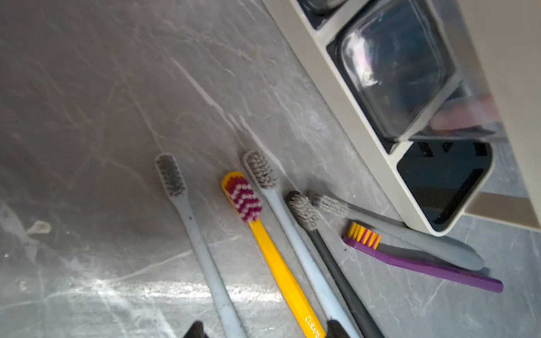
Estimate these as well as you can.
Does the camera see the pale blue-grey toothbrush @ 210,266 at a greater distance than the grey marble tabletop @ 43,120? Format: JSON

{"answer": true}

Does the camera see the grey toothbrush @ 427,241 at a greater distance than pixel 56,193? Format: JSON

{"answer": true}

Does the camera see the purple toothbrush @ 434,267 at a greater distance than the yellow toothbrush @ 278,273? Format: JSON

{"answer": true}

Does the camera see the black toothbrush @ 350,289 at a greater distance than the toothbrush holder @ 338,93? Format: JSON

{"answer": true}

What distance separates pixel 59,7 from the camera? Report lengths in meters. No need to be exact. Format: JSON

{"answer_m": 0.11}

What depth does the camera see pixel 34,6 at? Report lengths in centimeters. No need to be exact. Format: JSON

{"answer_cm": 11}

